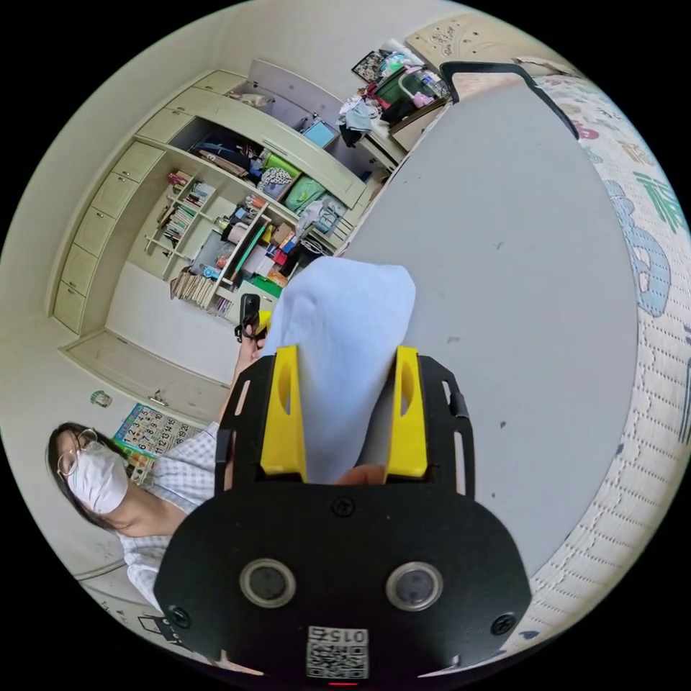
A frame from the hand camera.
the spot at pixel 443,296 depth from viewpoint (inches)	6.4
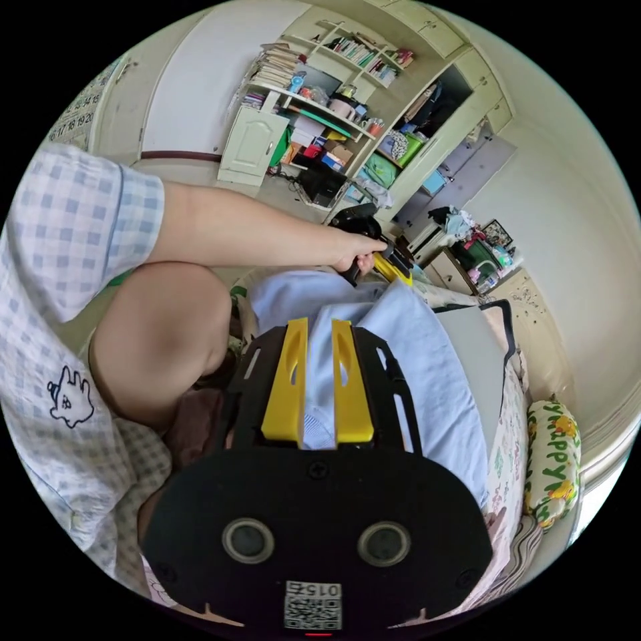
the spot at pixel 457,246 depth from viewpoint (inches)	67.2
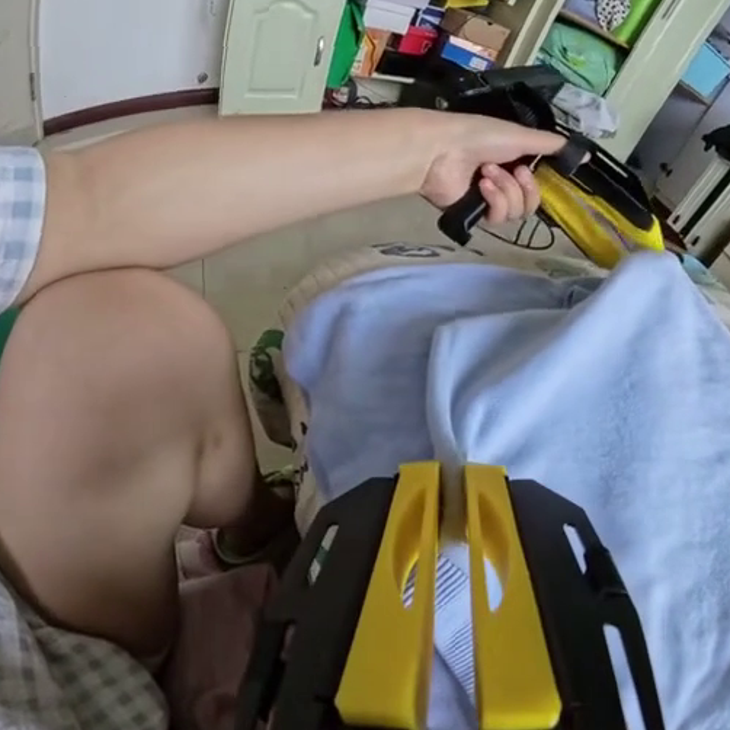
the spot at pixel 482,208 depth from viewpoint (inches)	11.8
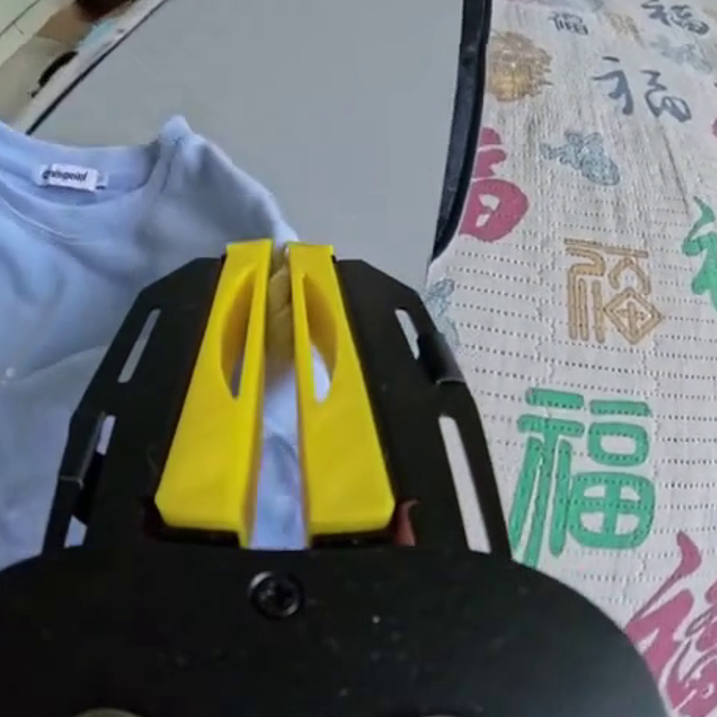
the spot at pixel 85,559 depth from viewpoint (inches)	1.9
